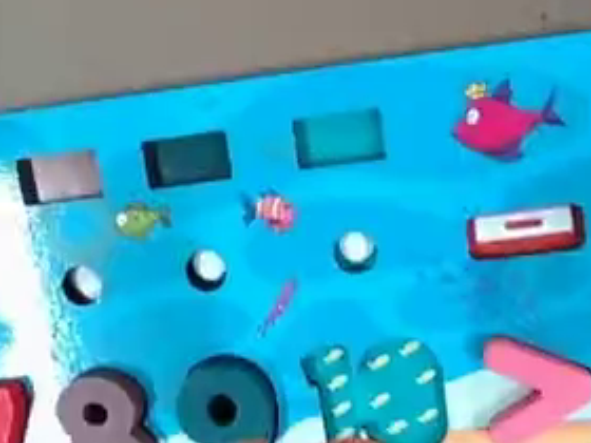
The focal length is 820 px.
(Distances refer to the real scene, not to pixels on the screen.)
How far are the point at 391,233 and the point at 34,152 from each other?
0.352 ft

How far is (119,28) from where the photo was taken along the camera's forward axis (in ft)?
0.799

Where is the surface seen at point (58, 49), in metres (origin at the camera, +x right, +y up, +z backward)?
(-0.068, 0.050, -0.247)

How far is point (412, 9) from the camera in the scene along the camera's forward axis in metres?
0.229

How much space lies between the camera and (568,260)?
0.227 meters

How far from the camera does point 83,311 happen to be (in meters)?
0.252

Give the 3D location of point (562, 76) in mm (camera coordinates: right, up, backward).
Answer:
(73, 40, -221)

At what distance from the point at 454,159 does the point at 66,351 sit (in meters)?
0.131

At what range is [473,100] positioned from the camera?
226 mm

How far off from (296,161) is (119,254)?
0.060m

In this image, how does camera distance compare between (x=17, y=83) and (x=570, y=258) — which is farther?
(x=17, y=83)

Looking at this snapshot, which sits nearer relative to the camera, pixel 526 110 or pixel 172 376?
pixel 526 110

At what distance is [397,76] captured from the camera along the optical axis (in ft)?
0.748

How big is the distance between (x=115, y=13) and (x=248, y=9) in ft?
0.127

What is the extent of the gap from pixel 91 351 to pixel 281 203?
0.075m

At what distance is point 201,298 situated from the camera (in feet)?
0.807

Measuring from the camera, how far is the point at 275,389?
0.246 metres

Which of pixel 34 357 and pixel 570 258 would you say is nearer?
pixel 570 258

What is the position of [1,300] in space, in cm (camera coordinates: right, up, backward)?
(-8.9, -2.4, -25.6)

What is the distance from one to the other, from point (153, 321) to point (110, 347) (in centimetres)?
1.6

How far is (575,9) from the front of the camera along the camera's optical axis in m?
0.221
